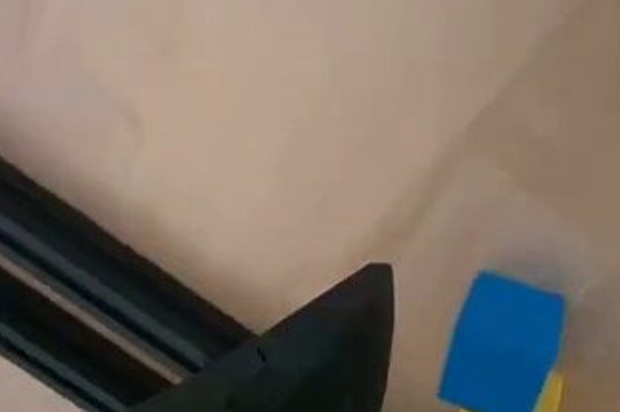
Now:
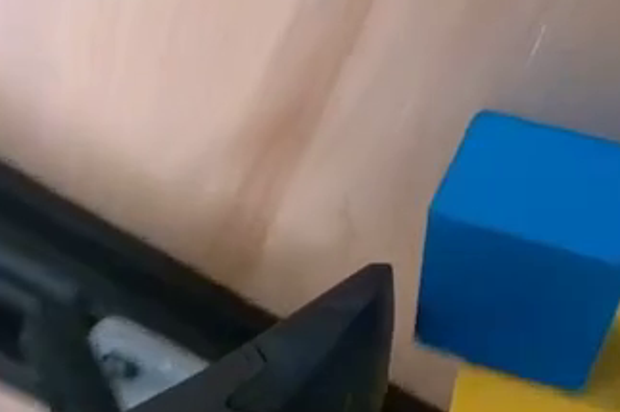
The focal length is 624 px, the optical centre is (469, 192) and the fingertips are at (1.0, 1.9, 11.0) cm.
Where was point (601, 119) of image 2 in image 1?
[542, 280]
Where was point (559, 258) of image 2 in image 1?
[515, 350]
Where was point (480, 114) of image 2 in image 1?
[480, 272]
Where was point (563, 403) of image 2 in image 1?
out of view
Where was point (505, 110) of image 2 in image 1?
[493, 271]
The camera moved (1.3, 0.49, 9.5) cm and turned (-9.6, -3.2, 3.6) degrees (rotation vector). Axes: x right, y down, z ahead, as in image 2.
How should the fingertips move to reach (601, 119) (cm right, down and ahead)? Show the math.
In image 1: (542, 280)
Lens distortion: small
Without the rotation = (542, 280) rotated by (9.6, 3.2, -3.6) degrees = (579, 169)
Parallax in y = 169 - 119 = 50 px
Pixels from centre = 169 - 192 = -23 px
Depth = (focal length · move down - pixels from centre · move ahead) / parallax = (624 · 0.49 - (-23) · 9.5) / 50 = (305.76 - (-218.5)) / 50 = 524.26 / 50 = 10.5 cm
Right of the camera = (x - centre x) · depth / focal length = (601 - 469) · 10.5 / 624 = 2.2 cm
Down from the camera = (y - centre y) · depth / focal length = (119 - 192) · 10.5 / 624 = -1.2 cm
From the fingertips = (right, down, depth) - fingertips = (2.2, -1.2, 10.5) - (1.0, 1.9, 11.0) = (1.2, -3.1, -0.5) cm
Would closing now pinch that exact spot? no
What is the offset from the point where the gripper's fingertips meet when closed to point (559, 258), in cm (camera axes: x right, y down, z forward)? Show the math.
In image 1: (515, 350)
Lens distortion: small
Without the rotation = (515, 350) rotated by (9.6, 3.2, -3.6) degrees = (555, 239)
Parallax in y = 239 - 258 = -19 px
Pixels from centre = 239 - 192 = 47 px
Depth = (focal length · move down - pixels from centre · move ahead) / parallax = (624 · 0.49 - 47 · 9.5) / (-19) = (305.76 - 446.5) / (-19) = -140.74 / (-19) = 7.4 cm
Right of the camera = (x - centre x) · depth / focal length = (559 - 469) · 7.4 / 624 = 1.1 cm
Down from the camera = (y - centre y) · depth / focal length = (258 - 192) · 7.4 / 624 = 0.8 cm
From the fingertips = (right, down, depth) - fingertips = (1.1, 0.8, 7.4) - (1.0, 1.9, 11.0) = (0.1, -1.1, -3.6) cm
Would closing now pinch that exact spot? no
